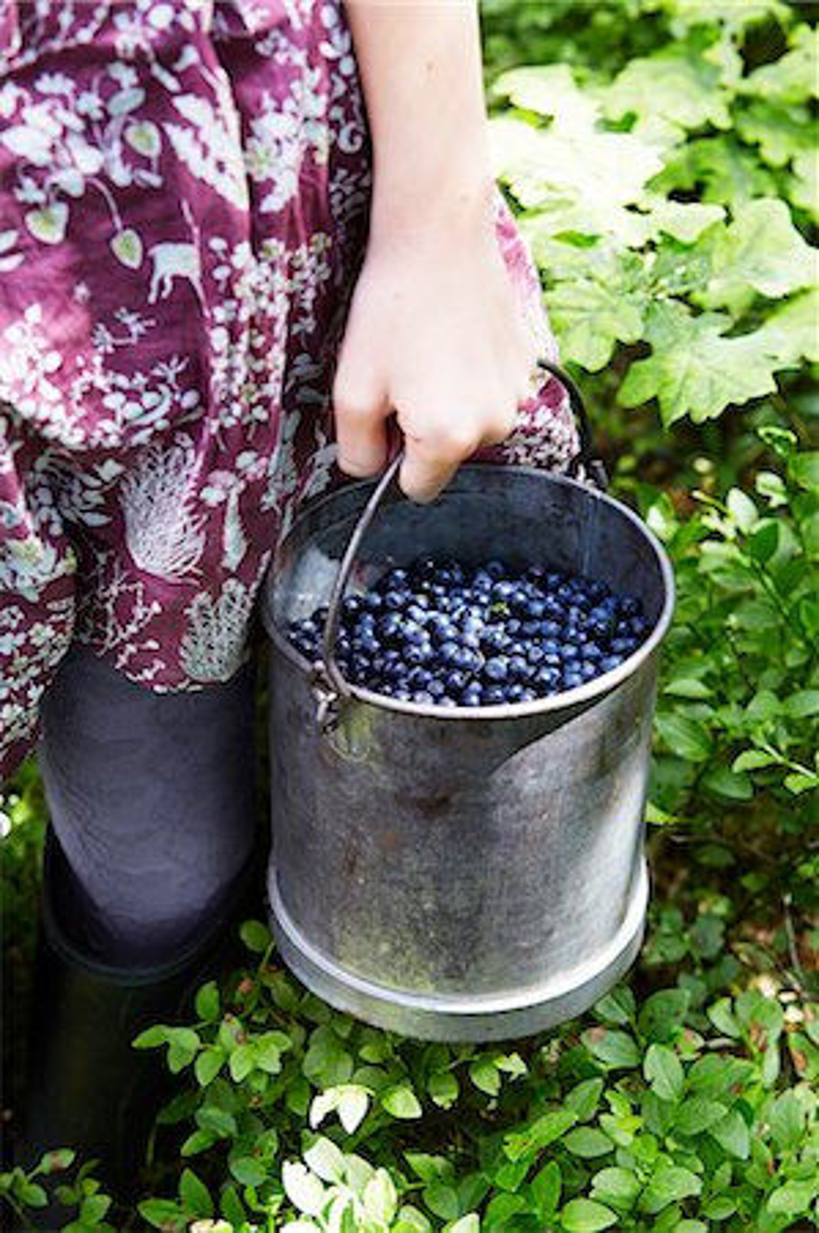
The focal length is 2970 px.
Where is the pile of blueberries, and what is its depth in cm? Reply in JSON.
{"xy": [477, 634], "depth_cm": 143.6}
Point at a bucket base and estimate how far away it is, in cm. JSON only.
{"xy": [464, 1009], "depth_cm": 145.4}
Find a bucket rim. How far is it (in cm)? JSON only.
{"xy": [505, 705], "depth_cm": 135.8}
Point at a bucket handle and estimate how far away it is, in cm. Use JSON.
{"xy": [390, 491], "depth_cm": 146.4}
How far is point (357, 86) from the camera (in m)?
1.299
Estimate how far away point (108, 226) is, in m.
1.266
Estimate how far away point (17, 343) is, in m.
1.273
